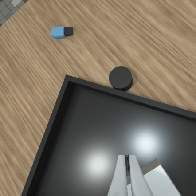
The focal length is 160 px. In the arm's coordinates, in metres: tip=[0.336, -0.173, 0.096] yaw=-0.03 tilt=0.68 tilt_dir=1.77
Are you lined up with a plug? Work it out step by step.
Plug: pixel (61, 32)
Spot straight below the gripper: (131, 152)
Offset right in the image: about -0.102 m
Offset up in the image: about 0.178 m
Image right, in the arm's axes = (cos(yaw), sin(yaw)) = (cos(-0.03), sin(-0.03)) = (1.000, -0.030)
Image up, in the arm's axes = (-sin(yaw), cos(yaw)) = (0.030, 1.000)
Move = offset right * image right + offset up * image up = -0.102 * (1.000, -0.030) + 0.178 * (0.030, 1.000) = (-0.097, 0.181) m
New position = tip + move = (0.336, -0.173) + (-0.097, 0.181) = (0.239, 0.008) m
Distance to move = sqrt((-0.097)^2 + 0.181^2) = 0.205 m
Lined up (within 0.02 m)? 0.205 >= 0.02, so no
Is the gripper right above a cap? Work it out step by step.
Cap: pixel (121, 78)
Spot straight below the gripper: (131, 152)
Offset right in the image: about -0.010 m
Offset up in the image: about 0.095 m
Image right, in the arm's axes = (cos(yaw), sin(yaw)) = (cos(-0.03), sin(-0.03)) = (1.000, -0.030)
Image up, in the arm's axes = (-sin(yaw), cos(yaw)) = (0.030, 1.000)
Move = offset right * image right + offset up * image up = -0.010 * (1.000, -0.030) + 0.095 * (0.030, 1.000) = (-0.007, 0.095) m
New position = tip + move = (0.336, -0.173) + (-0.007, 0.095) = (0.329, -0.078) m
Distance to move = sqrt((-0.007)^2 + 0.095^2) = 0.095 m
Lined up (within 0.02 m)? 0.095 >= 0.02, so no
